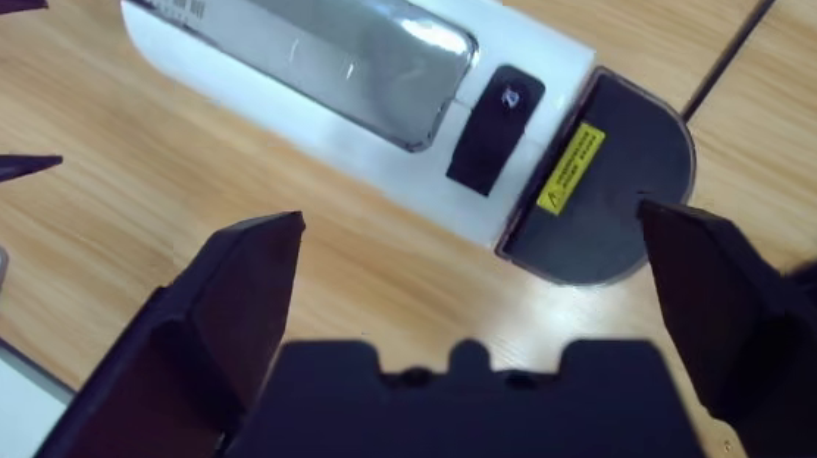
Q: How long is the black button located at [492, 135]?
A: About 0.047 m, I think.
Q: In the real world, how wide is the black button located at [492, 135]?
A: About 0.020 m, judging by the image.
Q: The black button located at [492, 135] is how far from the camera?
A: I'd estimate 0.163 m.
